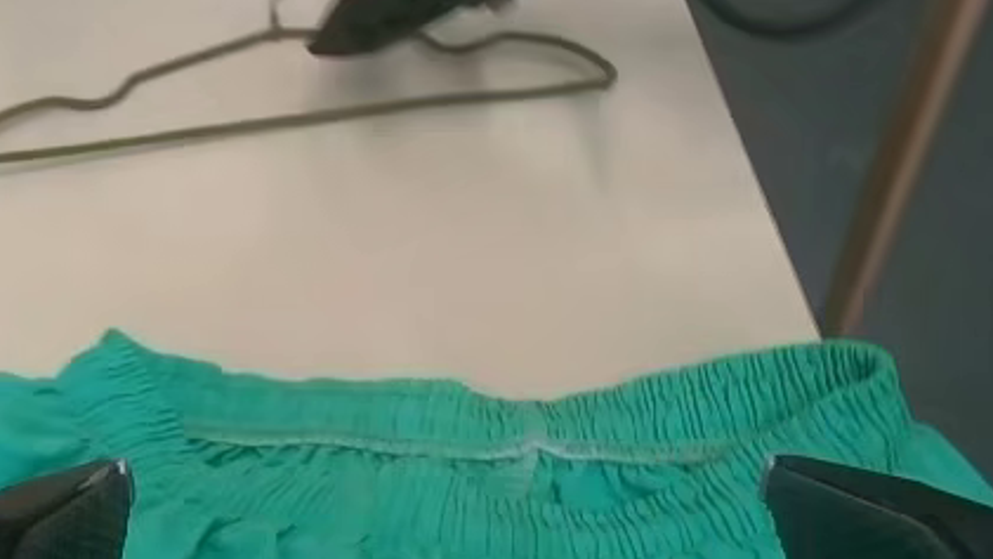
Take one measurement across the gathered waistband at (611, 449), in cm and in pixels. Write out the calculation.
Physical span ≈ 19.5 cm
Edge pixels: (97, 443), (894, 453)
Apparent span = √((894 - 97)² + (453 - 443)²) = 797 px
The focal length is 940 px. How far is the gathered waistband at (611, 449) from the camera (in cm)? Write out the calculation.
Depth = focal length × physical span / apparent span = 940 × 19.5 / 797 = 23.0 cm
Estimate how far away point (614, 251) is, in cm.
30.6
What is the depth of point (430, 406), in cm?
25.7
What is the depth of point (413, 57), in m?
0.390
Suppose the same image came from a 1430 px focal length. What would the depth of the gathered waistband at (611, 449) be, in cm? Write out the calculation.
Depth = focal length × physical span / apparent span = 1430 × 19.5 / 797 = 35.0 cm
